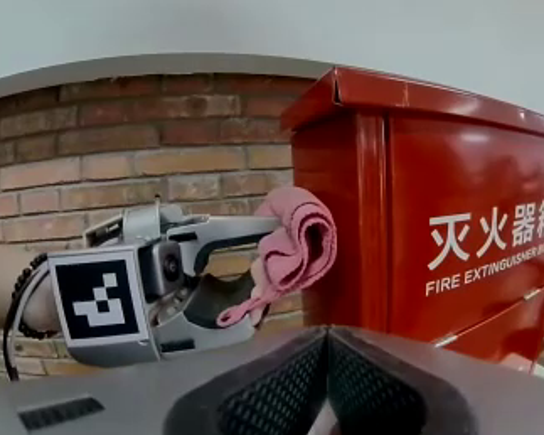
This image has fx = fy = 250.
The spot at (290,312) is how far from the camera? approx. 62.4 cm
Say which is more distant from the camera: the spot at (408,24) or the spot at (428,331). the spot at (408,24)
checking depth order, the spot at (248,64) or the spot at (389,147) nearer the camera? the spot at (389,147)
